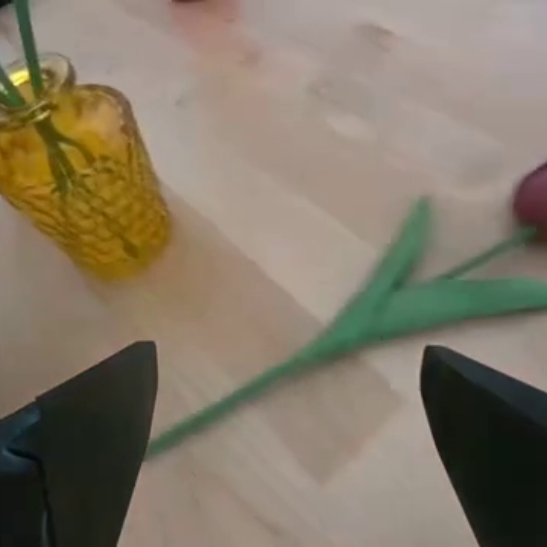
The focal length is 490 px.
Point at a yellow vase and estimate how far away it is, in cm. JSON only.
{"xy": [67, 166], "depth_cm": 20.7}
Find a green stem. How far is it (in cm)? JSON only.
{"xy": [520, 237], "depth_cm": 22.4}
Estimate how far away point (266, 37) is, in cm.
36.7
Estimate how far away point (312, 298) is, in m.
0.233
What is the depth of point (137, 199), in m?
0.238
